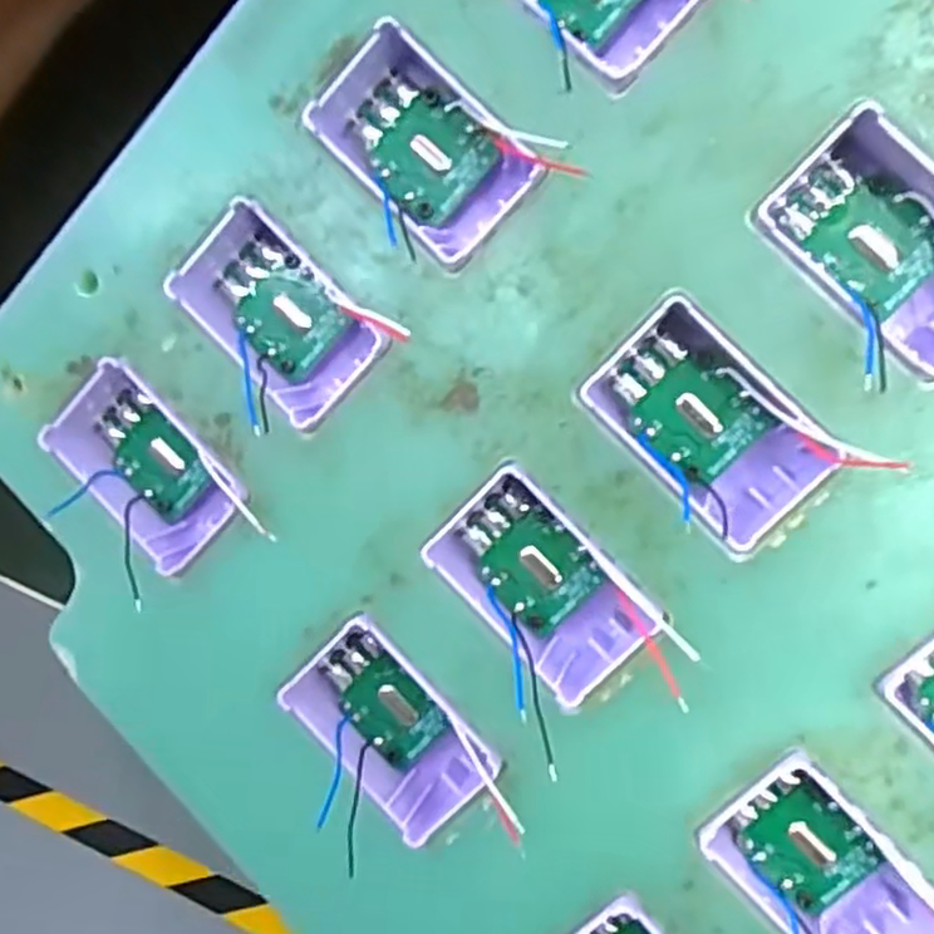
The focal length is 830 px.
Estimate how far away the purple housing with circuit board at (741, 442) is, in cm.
11.5
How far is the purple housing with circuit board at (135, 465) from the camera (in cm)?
13.2
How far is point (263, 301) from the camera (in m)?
0.12
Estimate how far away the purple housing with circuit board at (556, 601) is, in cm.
12.2
